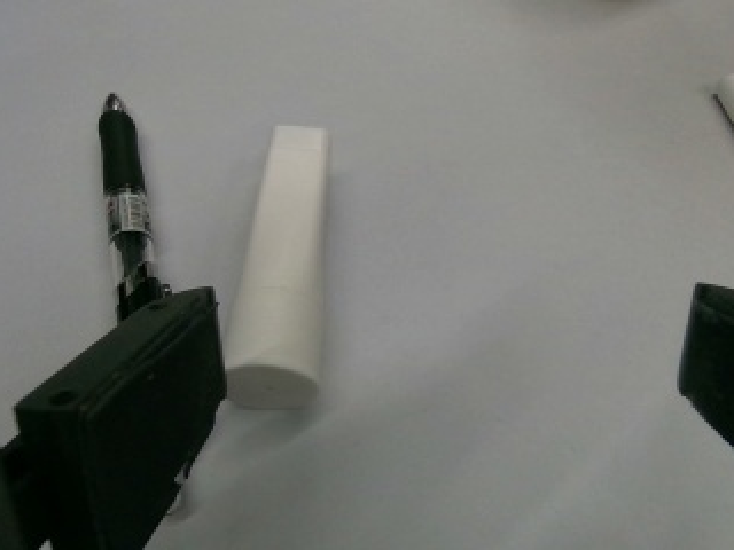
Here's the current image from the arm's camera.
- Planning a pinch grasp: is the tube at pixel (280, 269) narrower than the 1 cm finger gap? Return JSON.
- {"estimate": false}
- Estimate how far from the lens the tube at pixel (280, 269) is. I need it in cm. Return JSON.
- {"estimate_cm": 12.9}
